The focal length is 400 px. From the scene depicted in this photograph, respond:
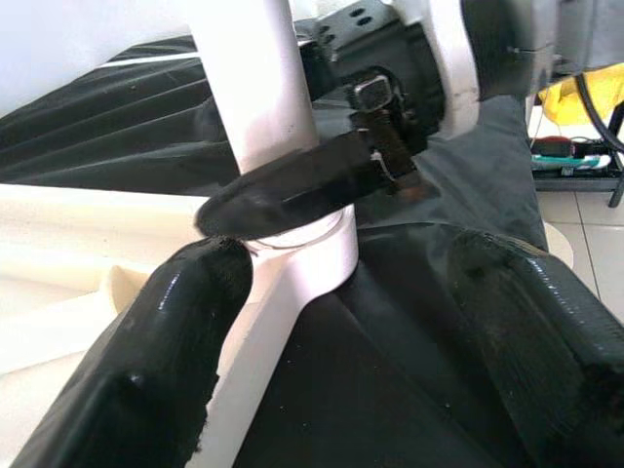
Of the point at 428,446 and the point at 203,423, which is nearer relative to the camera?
the point at 203,423

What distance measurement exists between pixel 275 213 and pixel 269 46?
5.4 cm

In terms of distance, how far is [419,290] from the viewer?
0.672ft

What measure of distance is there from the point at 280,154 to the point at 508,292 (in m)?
0.098

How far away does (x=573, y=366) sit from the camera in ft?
0.196

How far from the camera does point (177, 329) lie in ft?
0.207

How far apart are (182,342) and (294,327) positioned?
144mm

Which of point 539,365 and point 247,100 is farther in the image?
point 247,100

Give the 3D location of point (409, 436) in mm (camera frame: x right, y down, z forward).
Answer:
(36, 79, 151)

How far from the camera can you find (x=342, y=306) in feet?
0.678

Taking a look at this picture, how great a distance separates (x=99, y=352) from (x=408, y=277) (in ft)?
0.573

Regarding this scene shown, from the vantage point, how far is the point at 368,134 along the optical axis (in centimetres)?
13.4

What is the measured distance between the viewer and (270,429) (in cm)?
16.5

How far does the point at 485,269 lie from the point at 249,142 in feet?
0.317

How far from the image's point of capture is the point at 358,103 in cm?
13.4

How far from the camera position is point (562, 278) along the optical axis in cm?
6.8

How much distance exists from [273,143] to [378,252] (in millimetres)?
111

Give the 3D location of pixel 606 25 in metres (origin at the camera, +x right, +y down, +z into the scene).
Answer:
(0.090, -0.063, 0.121)

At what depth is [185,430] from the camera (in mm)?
65

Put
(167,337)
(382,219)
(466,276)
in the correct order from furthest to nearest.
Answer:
1. (382,219)
2. (466,276)
3. (167,337)

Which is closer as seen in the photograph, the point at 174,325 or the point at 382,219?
the point at 174,325

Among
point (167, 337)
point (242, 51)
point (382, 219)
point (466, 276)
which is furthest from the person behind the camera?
point (382, 219)

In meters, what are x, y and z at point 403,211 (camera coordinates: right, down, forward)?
(0.058, -0.013, 0.262)
